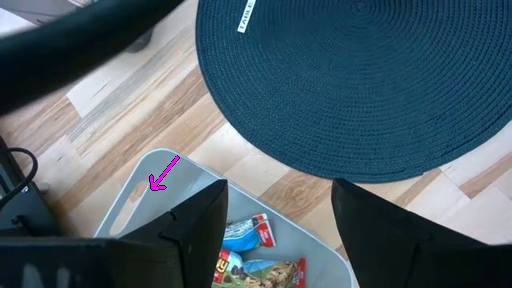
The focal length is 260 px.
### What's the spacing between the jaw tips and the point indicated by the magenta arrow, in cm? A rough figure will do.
18 cm

